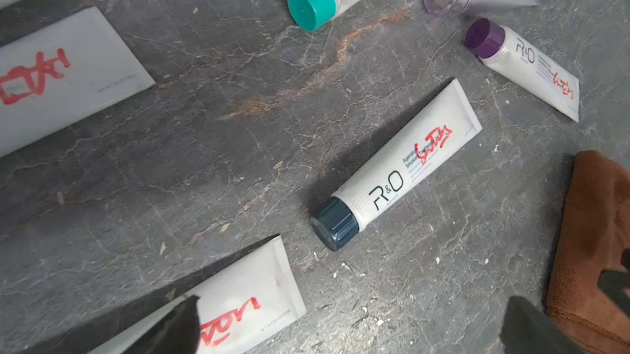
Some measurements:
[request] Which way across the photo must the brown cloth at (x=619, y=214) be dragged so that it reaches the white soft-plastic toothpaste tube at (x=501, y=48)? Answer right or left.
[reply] Left
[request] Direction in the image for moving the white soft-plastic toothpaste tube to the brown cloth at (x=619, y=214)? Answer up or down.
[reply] Down
